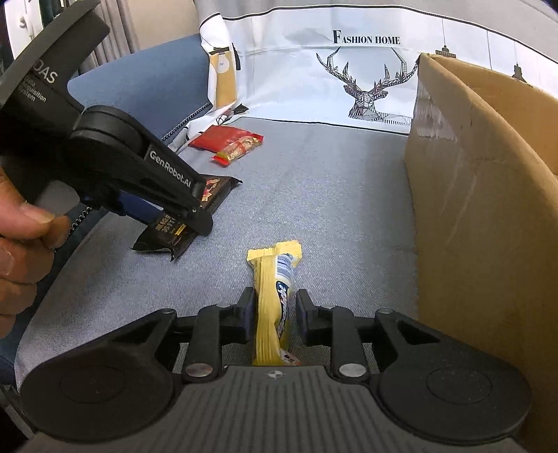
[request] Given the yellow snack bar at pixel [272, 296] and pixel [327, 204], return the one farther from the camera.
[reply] Pixel [327, 204]
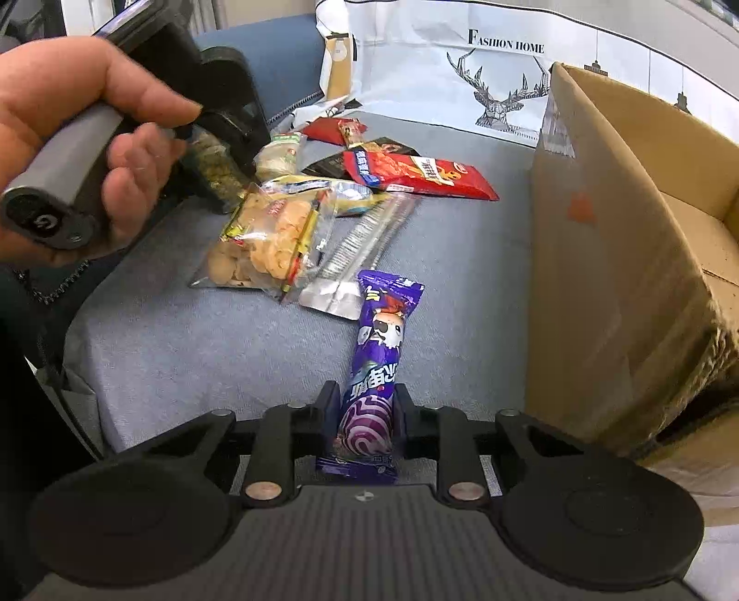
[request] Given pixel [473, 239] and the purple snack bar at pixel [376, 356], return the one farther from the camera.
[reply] Pixel [473, 239]
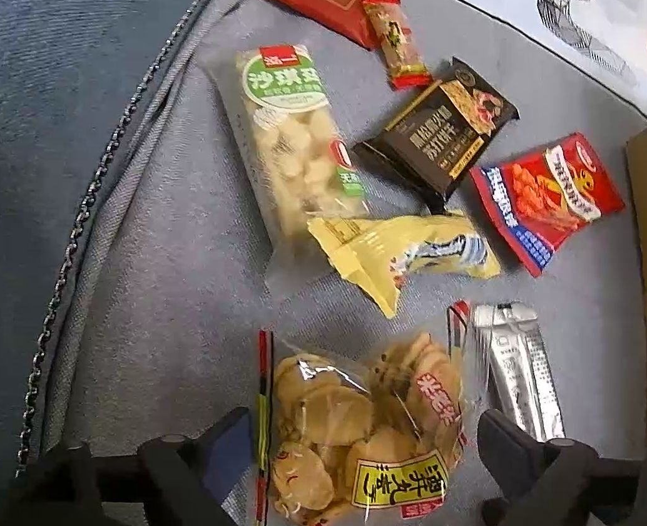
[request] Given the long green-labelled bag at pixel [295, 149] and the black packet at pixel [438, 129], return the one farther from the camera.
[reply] The black packet
